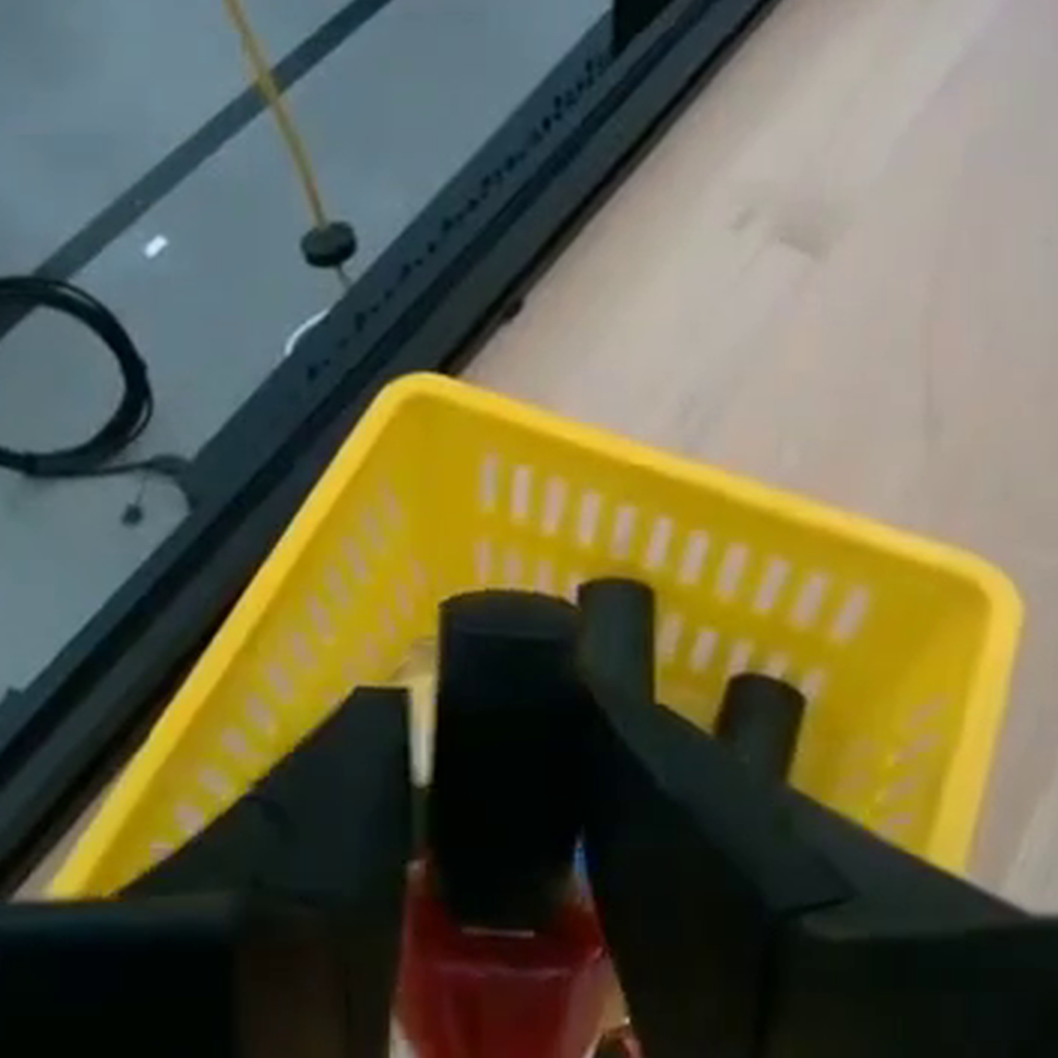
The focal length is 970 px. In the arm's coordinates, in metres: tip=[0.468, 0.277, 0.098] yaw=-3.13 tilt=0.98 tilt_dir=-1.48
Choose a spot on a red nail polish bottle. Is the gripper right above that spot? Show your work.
Red nail polish bottle: at (502, 882)
Spot straight below the gripper: (487, 703)
Error right in the image ≈ 0.000 m
Error up in the image ≈ -0.021 m
Image right, in the arm's axes = (cos(yaw), sin(yaw)) = (cos(-3.13), sin(-3.13)) = (-1.000, -0.012)
Image up, in the arm's axes = (-sin(yaw), cos(yaw)) = (0.012, -1.000)
Move = error right × image right + error up × image up = 0.000 × (-1.000, -0.012) + (-0.021) × (0.012, -1.000) = (0.000, 0.021) m
New position = tip + move = (0.468, 0.277) + (0.000, 0.021) = (0.468, 0.298) m
Length of the move = √(0.000² + 0.021²) = 0.021 m
Lined up (within 0.02 m)? 0.021 ≥ 0.02, so no
